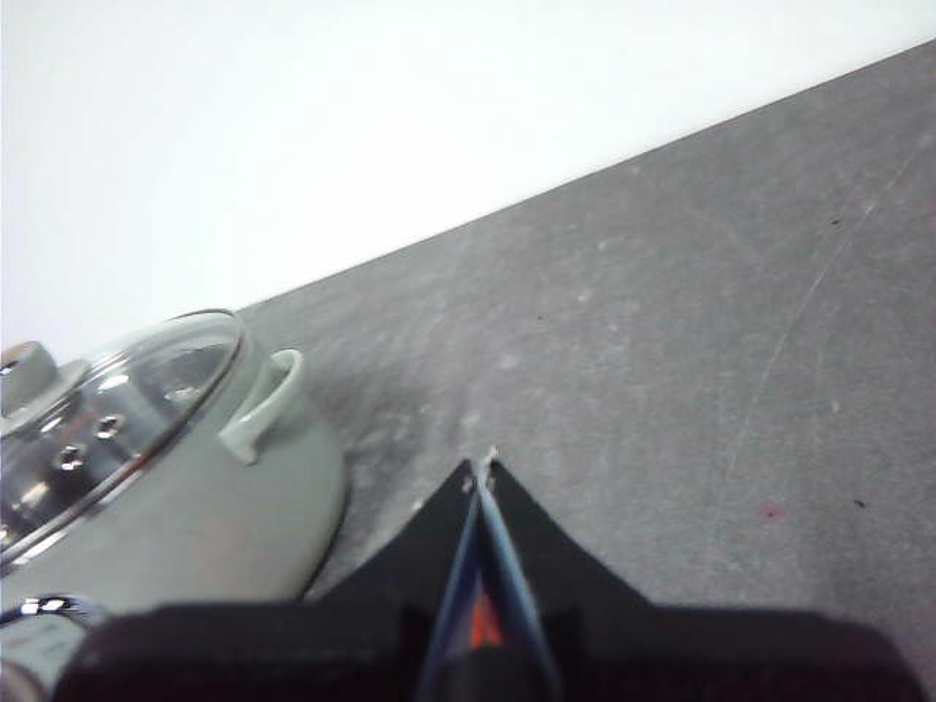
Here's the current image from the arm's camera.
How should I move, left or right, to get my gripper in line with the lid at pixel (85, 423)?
left

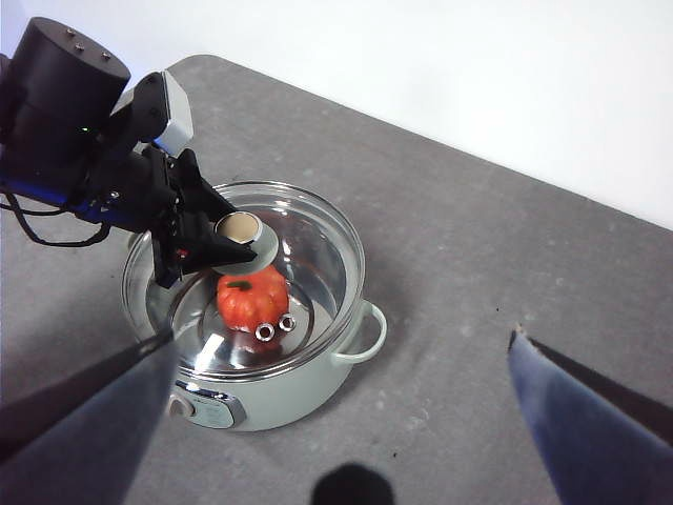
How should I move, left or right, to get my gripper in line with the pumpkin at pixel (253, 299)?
left

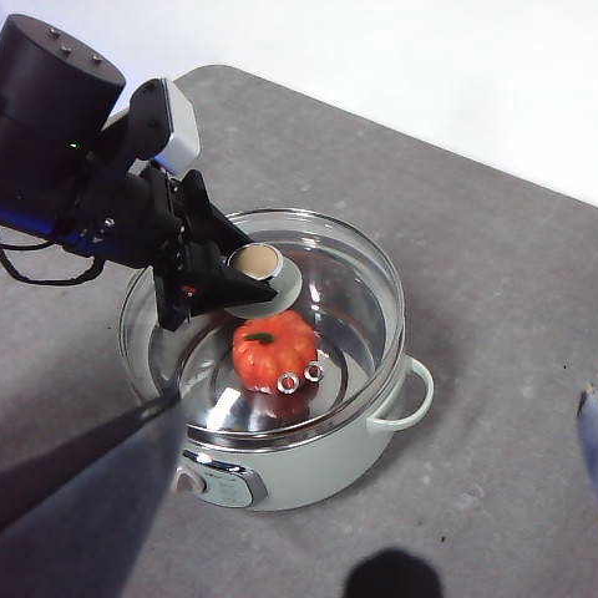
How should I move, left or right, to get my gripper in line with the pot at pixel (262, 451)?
left

